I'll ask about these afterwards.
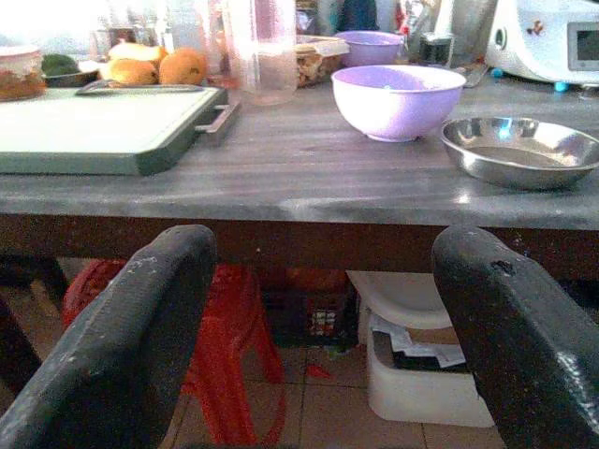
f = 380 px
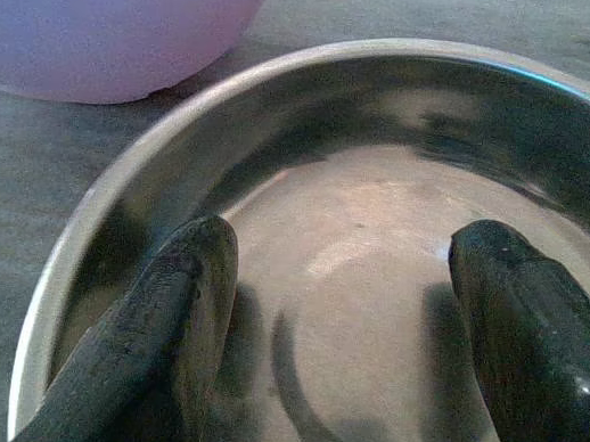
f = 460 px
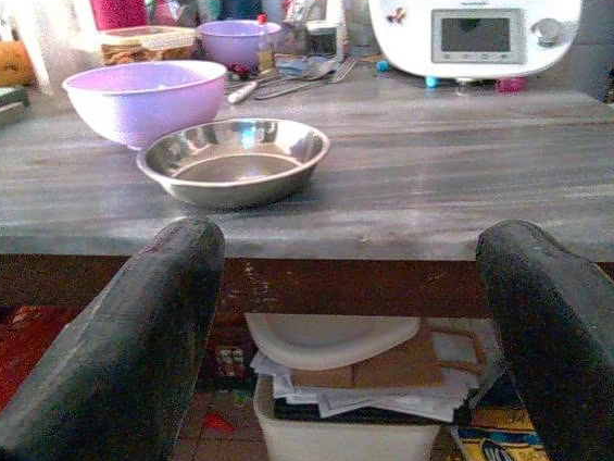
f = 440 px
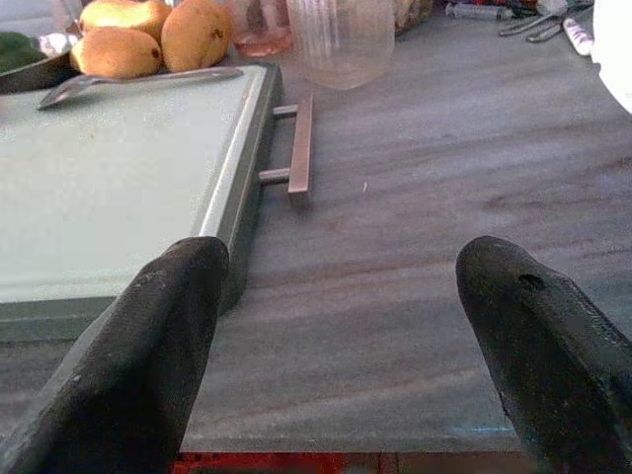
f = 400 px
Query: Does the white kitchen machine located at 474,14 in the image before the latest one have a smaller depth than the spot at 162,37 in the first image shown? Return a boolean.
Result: true
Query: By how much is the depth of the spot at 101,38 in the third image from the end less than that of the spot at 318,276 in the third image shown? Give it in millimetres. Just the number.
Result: 187
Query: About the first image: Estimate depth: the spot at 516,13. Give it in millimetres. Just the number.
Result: 619
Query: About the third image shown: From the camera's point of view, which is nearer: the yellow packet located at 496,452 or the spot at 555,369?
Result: spot at 555,369
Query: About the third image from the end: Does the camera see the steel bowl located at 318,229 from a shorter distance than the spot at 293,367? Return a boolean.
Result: false
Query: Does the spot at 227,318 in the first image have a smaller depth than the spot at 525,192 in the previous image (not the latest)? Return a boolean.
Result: false
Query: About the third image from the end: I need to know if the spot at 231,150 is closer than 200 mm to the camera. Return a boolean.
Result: true
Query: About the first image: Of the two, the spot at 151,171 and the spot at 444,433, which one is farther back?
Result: spot at 444,433
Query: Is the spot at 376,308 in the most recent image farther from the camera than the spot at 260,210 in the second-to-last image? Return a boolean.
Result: false
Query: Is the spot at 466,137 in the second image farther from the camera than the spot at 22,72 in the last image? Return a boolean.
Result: false
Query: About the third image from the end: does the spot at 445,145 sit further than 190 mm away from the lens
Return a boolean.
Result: false
